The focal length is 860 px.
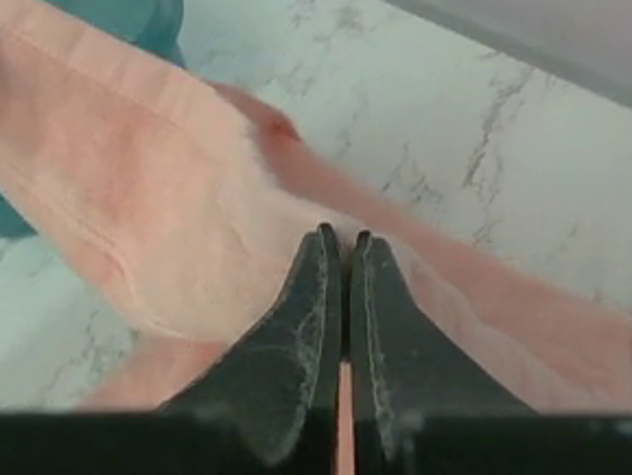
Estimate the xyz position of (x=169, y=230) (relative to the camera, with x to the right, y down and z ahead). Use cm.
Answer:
(-4.3, -0.2, 25.8)

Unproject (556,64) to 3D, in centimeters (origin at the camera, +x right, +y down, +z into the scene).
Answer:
(16.0, -11.5, 55.2)

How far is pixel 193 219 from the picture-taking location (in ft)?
0.812

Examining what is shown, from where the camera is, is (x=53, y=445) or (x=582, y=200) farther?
(x=582, y=200)

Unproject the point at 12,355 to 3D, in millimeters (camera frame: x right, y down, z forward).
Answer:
(-195, 75, 572)

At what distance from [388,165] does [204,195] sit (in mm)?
321

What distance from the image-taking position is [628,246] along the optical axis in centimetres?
46.0

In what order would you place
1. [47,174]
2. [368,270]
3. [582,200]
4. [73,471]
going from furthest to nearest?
[582,200]
[47,174]
[368,270]
[73,471]

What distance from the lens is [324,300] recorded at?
113 mm

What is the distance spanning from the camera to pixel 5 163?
30.8 cm

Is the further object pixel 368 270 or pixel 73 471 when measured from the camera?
pixel 368 270

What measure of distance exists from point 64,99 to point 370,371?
0.236 metres

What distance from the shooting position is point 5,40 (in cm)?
31.1

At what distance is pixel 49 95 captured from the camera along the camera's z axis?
11.90 inches

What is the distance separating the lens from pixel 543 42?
56.1 cm

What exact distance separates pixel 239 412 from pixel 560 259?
0.417 m

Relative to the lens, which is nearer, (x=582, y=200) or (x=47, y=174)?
(x=47, y=174)

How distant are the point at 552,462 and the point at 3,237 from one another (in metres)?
0.651

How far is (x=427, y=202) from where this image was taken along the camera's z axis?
20.71 inches

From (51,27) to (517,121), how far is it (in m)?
0.321

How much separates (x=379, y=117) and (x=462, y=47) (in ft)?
0.264

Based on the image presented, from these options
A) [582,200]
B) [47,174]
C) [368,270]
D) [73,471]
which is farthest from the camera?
[582,200]

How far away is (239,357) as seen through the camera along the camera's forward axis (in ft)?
0.315
